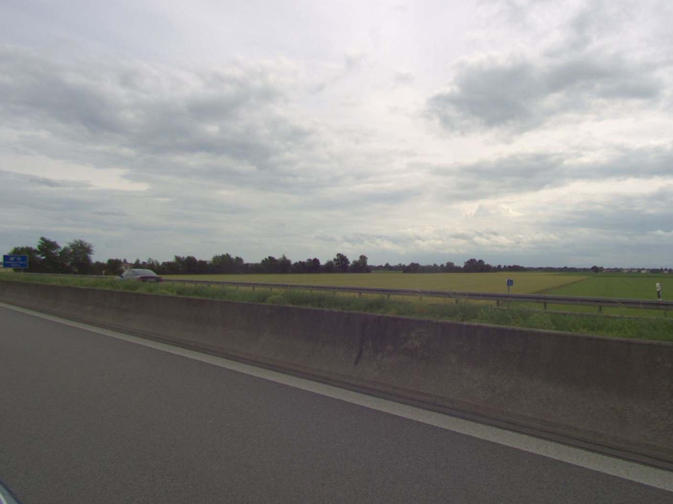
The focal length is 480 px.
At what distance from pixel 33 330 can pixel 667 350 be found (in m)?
12.5

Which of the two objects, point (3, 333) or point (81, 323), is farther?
point (81, 323)

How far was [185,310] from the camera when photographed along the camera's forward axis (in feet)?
30.6

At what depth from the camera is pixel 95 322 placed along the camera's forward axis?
1234 centimetres

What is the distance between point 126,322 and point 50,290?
702 cm

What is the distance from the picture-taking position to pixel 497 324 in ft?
15.5

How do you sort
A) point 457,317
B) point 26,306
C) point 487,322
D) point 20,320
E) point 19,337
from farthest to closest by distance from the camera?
1. point 26,306
2. point 20,320
3. point 19,337
4. point 457,317
5. point 487,322

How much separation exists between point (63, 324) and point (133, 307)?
278 centimetres

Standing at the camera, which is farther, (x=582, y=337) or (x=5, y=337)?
(x=5, y=337)

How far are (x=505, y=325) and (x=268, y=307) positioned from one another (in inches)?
159

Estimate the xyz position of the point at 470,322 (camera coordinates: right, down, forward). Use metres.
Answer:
(1.57, 0.79, 5.44)

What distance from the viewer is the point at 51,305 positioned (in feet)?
51.6

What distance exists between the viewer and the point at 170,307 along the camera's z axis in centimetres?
985

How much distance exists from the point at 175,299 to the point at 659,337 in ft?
27.5

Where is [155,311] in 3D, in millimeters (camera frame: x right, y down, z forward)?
(-3729, 1207, 10238)

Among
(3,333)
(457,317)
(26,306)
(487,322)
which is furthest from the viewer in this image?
(26,306)

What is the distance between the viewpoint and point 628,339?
12.3ft

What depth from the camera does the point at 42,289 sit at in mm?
17078

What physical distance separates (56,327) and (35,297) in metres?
6.58

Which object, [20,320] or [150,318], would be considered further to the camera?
[20,320]

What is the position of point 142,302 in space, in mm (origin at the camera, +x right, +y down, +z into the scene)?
(-4212, 1075, 10823)

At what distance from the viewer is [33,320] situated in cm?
1365

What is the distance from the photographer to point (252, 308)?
781 cm
